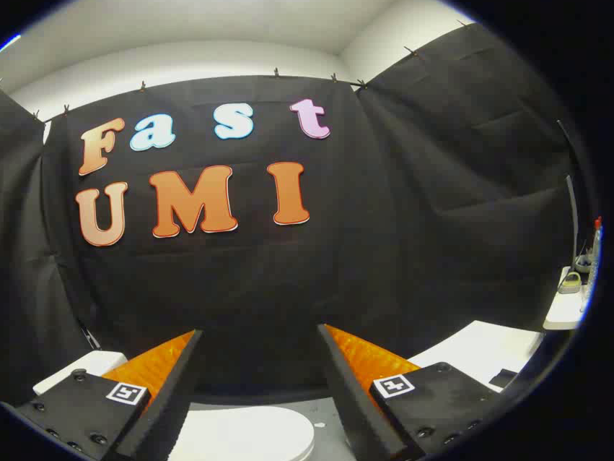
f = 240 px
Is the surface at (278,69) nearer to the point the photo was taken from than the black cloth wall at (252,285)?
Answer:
No
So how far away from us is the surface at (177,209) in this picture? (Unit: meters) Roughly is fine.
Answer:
0.99
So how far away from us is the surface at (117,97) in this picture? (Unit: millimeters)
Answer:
968
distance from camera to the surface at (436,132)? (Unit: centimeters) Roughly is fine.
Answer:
109
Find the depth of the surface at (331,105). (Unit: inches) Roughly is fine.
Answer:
54
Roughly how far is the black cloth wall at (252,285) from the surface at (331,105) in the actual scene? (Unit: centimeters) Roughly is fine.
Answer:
137
